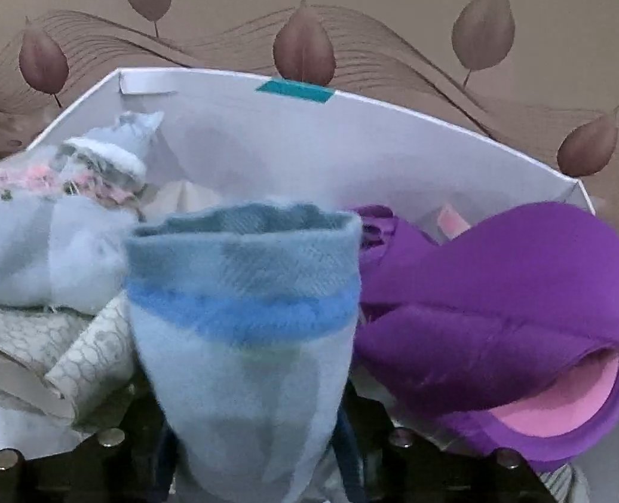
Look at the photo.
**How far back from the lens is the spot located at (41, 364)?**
7.3cm

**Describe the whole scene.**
A dark gripper is at a pale blue, sock-like item with a darker cuff, in front of an open white box. Around it are a purple garment with a pink inside, a pale piece with pink trim and some patterned fabric. Behind the box is a beige surface decorated with brown leaf shapes and wavy lines.

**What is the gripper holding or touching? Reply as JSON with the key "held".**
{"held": "pale blue sock-like item"}

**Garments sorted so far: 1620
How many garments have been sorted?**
1620 garments

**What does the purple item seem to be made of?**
It seems to be made of smooth, soft fabric.

